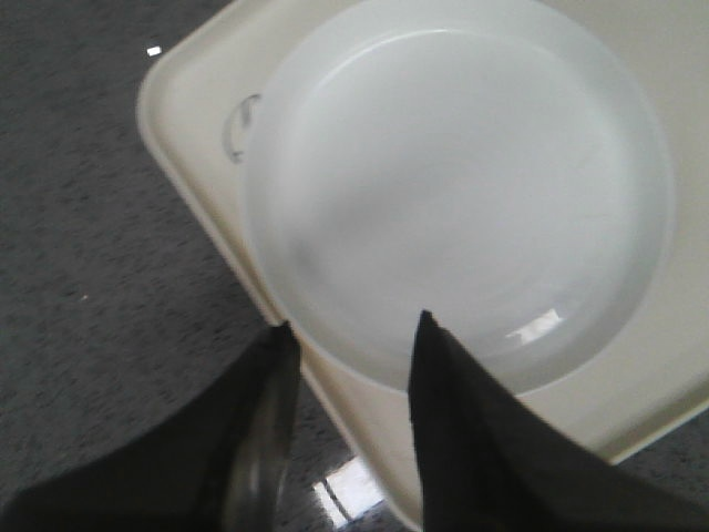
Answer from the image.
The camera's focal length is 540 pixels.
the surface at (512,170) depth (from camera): 24.8 centimeters.
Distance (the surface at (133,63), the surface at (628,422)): 29.1 centimeters.
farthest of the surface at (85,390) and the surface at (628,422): The surface at (85,390).
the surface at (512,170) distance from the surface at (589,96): 4.6 centimeters.
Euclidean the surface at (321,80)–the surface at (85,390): 19.2 centimeters.
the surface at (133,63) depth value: 28.4 centimeters.
